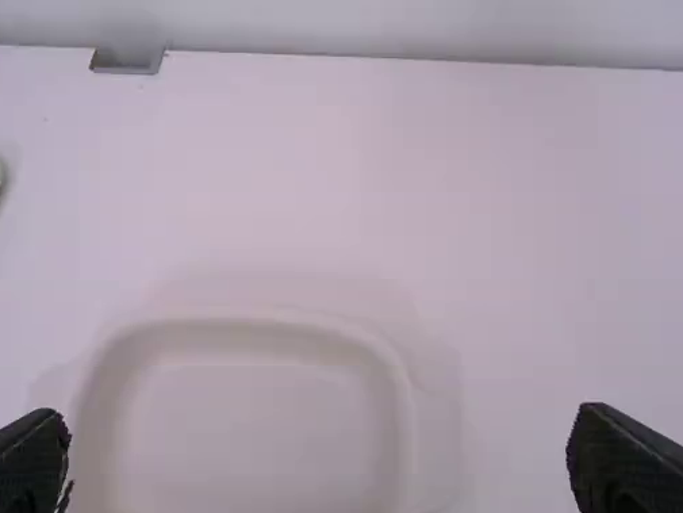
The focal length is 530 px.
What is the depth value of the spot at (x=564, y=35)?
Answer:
Roughly 46.3cm from the viewpoint.
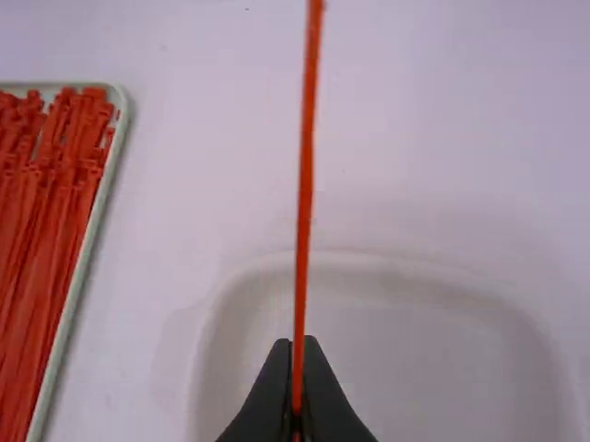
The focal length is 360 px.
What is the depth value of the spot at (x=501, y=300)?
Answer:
Roughly 18.1cm from the viewpoint.
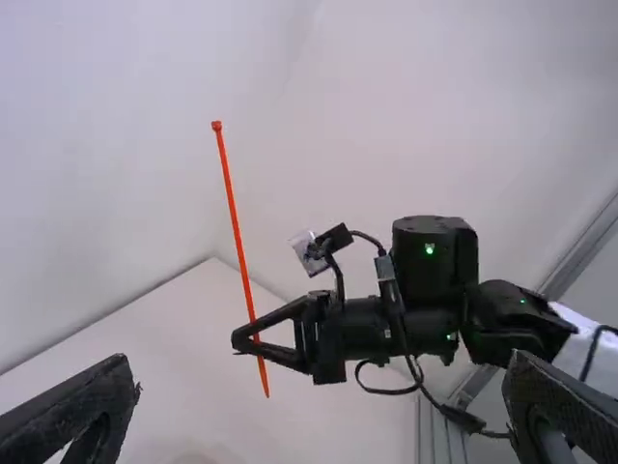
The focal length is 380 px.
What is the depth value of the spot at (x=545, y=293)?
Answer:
Roughly 86.0cm from the viewpoint.
